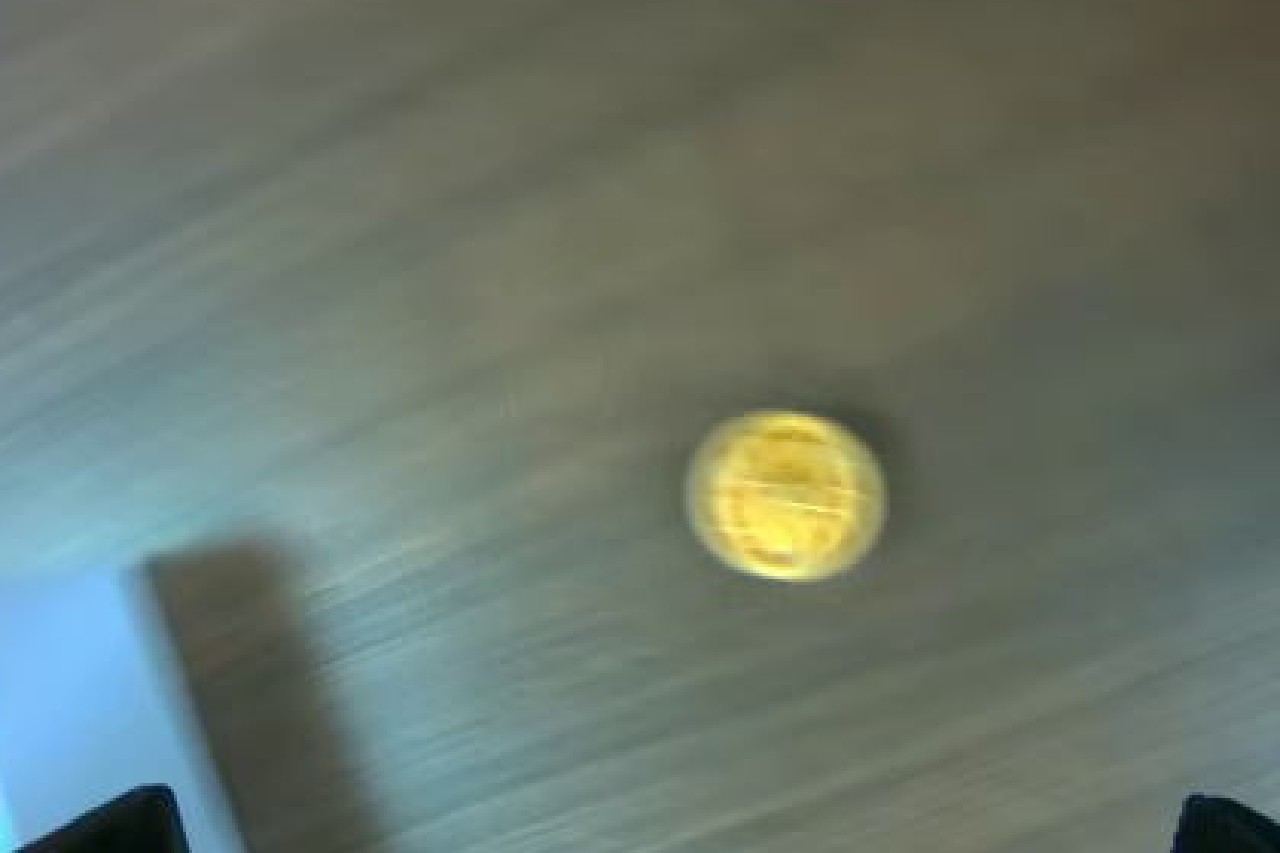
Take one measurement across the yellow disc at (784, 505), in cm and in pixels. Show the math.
Actual span ≈ 5.1 cm
Edges: (784, 412), (784, 577)
Span in the image = 577 - 412 = 165 px
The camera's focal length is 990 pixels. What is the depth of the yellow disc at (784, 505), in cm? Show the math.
Distance = focal length × actual span / span in the image = 990 × 5.1 / 165 = 30.6 cm
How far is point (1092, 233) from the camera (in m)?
0.316
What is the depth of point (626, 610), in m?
0.334
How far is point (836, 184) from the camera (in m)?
0.329
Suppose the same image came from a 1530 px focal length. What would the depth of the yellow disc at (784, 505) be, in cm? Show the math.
Distance = focal length × actual span / span in the image = 1530 × 5.1 / 165 = 47.3 cm
